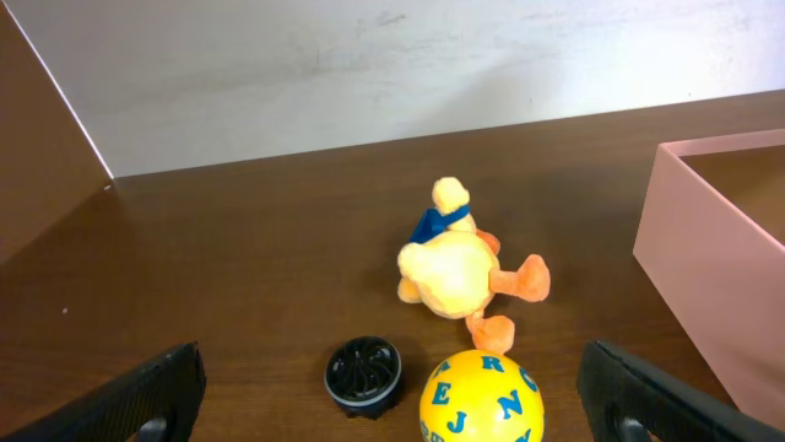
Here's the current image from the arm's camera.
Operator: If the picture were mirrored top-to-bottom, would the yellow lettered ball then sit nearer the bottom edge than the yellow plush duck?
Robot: No.
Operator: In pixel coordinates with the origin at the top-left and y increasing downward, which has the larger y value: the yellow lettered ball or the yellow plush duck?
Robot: The yellow lettered ball.
